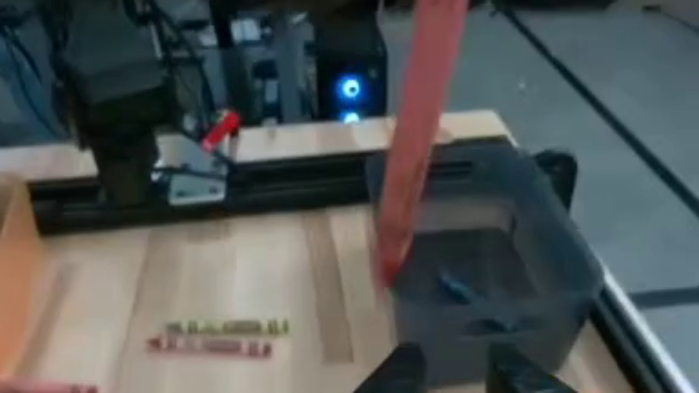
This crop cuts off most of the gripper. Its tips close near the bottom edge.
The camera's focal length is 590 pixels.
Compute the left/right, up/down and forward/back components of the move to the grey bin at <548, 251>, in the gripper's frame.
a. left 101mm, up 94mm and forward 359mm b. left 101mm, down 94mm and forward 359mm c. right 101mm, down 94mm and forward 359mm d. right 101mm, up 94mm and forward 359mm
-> c.
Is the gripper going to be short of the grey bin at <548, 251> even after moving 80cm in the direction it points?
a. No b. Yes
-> a.
